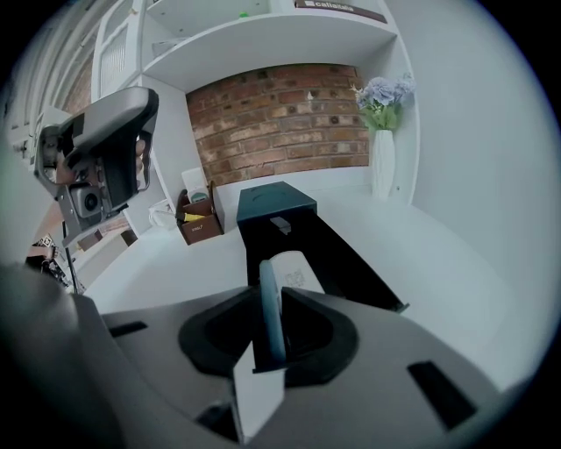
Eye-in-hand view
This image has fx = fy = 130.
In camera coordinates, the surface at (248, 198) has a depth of 0.324 m.
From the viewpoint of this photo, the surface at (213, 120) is 0.459 m away.
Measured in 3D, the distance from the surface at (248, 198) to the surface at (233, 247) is 0.126 m.
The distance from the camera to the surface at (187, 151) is 0.389 m.
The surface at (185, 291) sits 0.196 m from the camera.
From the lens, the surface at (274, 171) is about 0.566 m away.
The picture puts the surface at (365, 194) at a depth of 0.405 m.
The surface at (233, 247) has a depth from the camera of 0.279 m.
